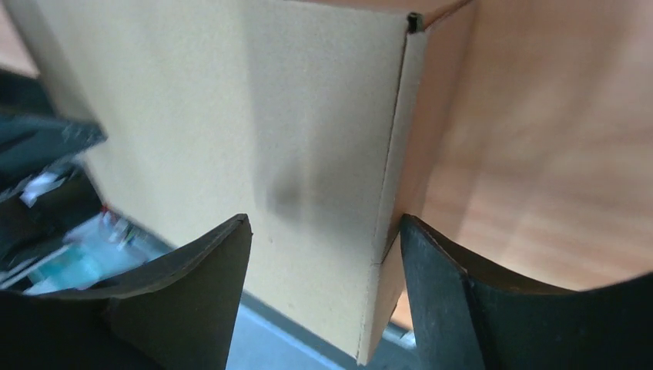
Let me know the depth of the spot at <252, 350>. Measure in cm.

41.8 cm.

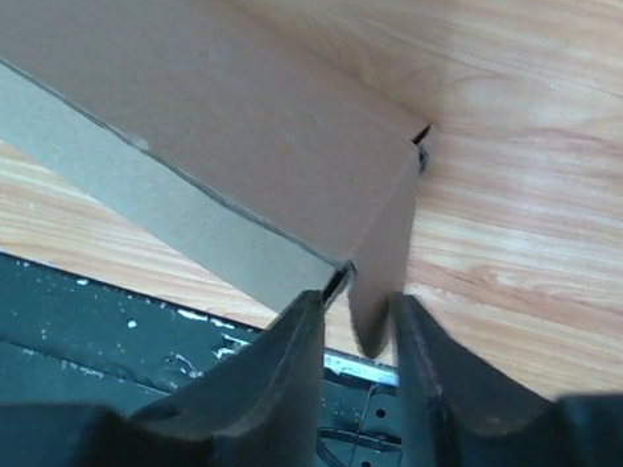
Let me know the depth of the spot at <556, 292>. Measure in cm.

32.3 cm.

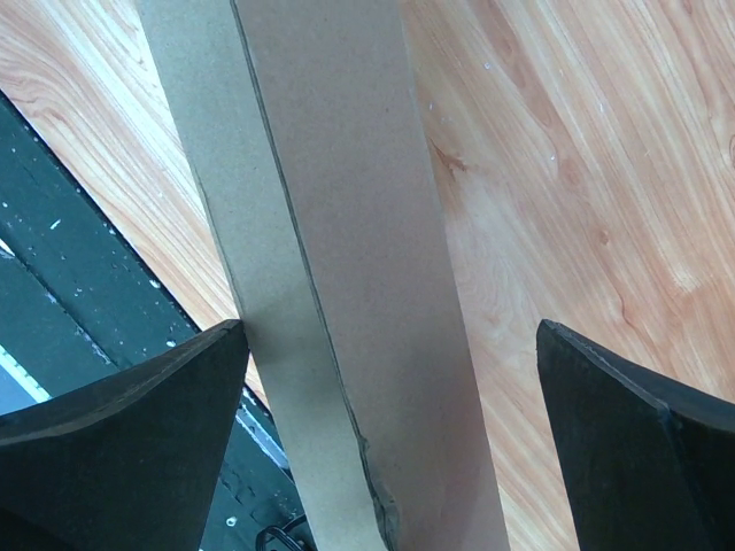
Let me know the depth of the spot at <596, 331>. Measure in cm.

33.3 cm.

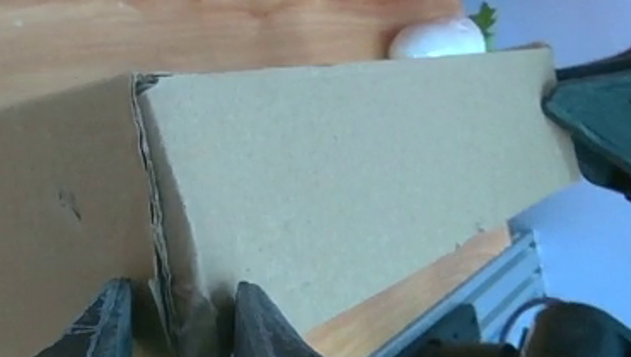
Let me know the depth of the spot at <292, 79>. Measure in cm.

18.0 cm.

